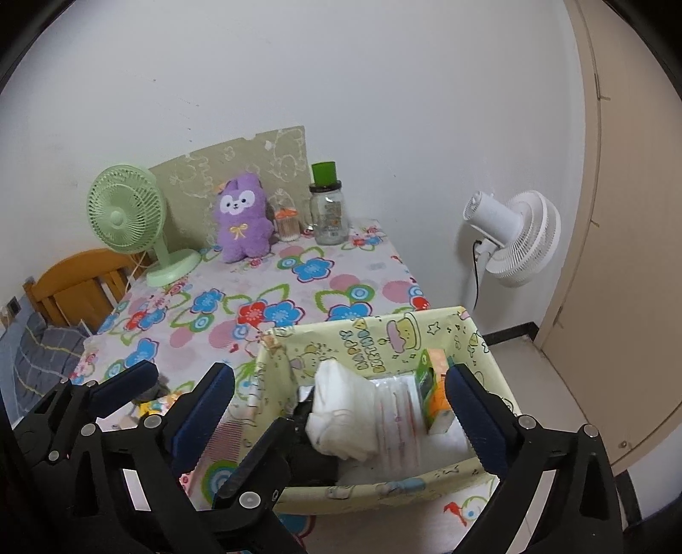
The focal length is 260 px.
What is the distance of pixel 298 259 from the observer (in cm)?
56.7

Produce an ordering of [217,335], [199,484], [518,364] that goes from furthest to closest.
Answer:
[518,364] → [217,335] → [199,484]

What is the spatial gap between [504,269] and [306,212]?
56.4 cm

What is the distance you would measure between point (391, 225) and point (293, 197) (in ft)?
0.97

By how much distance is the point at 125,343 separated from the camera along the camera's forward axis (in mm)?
384

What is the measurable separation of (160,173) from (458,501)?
2.964 feet

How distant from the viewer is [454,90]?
1.702 ft

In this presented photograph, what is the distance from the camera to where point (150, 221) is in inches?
17.63

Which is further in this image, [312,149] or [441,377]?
[312,149]

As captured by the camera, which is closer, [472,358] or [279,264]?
[472,358]

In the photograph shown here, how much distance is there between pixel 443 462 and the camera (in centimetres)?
18.8

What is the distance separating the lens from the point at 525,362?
1.05 meters

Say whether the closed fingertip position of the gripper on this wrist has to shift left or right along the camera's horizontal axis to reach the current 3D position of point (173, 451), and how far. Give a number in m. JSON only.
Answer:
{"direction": "left", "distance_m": 0.051}

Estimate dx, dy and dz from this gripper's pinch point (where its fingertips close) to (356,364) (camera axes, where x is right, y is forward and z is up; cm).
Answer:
(1.7, 13.3, -3.8)

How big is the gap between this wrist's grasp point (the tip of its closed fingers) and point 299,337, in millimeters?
121

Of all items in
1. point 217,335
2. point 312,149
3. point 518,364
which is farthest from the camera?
point 518,364

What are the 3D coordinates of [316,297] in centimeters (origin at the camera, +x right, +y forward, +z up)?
(-3.8, 44.7, -0.9)

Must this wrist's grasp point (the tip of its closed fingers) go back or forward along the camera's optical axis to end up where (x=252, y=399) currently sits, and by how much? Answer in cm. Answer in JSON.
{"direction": "forward", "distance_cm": 5.1}

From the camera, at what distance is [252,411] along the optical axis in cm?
17.2

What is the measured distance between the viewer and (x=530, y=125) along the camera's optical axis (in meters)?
0.56

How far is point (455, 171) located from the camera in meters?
0.66

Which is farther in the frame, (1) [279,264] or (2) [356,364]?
(1) [279,264]

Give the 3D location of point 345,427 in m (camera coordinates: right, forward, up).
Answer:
(0.005, 0.191, -0.108)

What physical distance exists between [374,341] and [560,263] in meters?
1.18

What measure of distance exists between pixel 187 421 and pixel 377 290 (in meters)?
0.40

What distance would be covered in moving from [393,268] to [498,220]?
0.34 m

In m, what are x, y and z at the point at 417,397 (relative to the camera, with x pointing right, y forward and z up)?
(0.082, 0.252, -0.110)
